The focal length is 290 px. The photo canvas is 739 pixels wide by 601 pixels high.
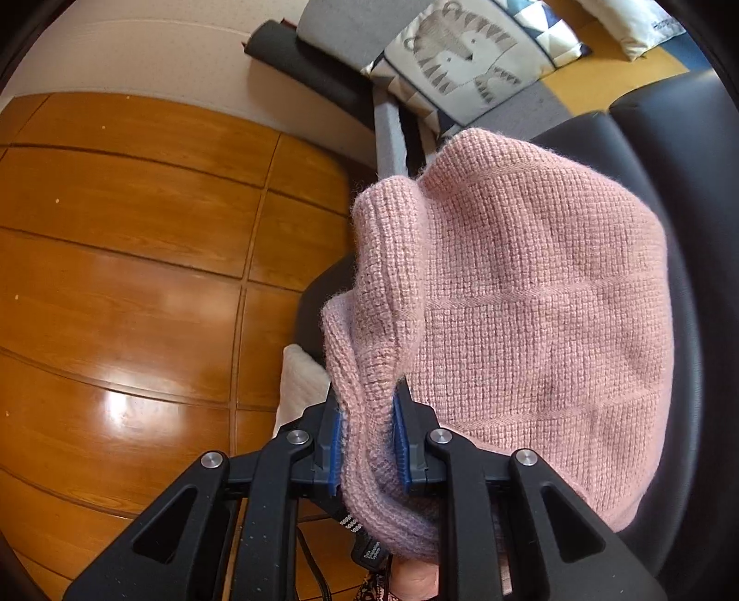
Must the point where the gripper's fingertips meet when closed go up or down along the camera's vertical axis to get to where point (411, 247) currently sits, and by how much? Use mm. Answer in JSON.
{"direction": "up", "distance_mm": 61}

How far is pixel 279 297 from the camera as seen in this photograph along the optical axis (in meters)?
0.879

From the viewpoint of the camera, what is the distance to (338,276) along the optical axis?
24.81 inches

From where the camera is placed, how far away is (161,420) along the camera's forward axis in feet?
1.905

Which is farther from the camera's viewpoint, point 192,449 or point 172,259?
point 172,259

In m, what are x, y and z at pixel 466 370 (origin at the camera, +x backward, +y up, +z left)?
(-0.113, -0.025, -0.043)

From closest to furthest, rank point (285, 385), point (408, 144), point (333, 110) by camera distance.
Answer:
point (285, 385), point (408, 144), point (333, 110)

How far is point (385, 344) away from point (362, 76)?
0.898m

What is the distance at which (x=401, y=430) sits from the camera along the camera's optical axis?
0.085 m

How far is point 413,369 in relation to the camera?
0.382 feet

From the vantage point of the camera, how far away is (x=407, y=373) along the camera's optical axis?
11.6 centimetres

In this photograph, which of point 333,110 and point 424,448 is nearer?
point 424,448

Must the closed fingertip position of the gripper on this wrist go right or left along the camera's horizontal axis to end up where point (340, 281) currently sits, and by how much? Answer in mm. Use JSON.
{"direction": "left", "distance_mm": 52}

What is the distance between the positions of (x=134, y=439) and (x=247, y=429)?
1.128 feet

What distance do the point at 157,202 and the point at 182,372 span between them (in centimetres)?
54.7

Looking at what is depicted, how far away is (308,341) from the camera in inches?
27.75

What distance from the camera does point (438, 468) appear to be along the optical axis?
70mm

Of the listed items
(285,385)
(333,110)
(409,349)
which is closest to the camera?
(409,349)

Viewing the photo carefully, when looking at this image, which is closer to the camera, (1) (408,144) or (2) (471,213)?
(2) (471,213)

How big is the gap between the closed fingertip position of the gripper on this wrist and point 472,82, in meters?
0.692

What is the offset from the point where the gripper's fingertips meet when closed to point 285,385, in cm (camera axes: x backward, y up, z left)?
(-47.4, -13.1, 17.5)

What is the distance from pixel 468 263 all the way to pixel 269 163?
110.8 cm

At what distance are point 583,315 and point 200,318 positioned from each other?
32.91 inches

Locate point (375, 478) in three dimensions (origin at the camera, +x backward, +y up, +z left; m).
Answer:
(-0.088, -0.059, -0.004)

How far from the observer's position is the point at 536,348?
10.3 cm

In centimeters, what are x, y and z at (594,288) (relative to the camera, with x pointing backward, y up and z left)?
(-9.7, 1.0, -10.3)

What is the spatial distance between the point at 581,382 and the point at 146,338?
86.2 centimetres
